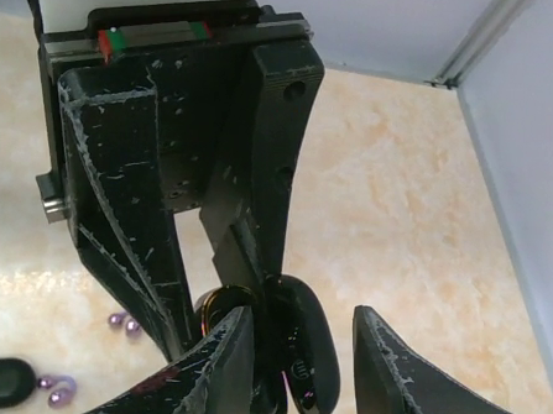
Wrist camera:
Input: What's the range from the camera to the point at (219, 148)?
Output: It's about 19.4 cm away.
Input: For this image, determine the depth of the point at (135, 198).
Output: That's 16.0 cm.
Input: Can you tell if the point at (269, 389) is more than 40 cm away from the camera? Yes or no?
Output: No.
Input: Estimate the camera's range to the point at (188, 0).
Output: It's about 15.6 cm away.
